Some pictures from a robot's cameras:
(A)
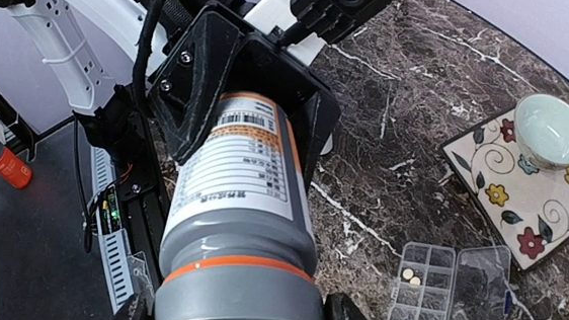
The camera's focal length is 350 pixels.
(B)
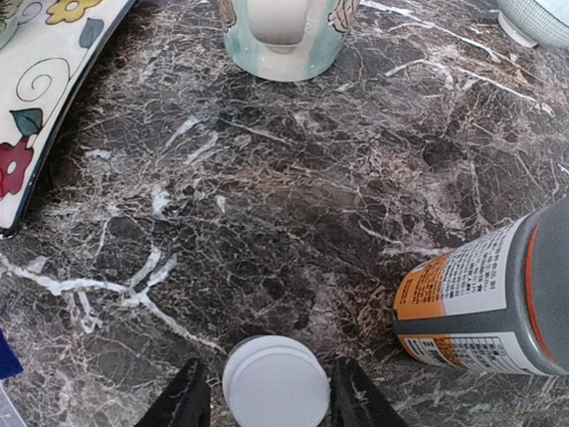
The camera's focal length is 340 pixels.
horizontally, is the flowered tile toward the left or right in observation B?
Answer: Left.
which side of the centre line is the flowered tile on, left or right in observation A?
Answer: Right.
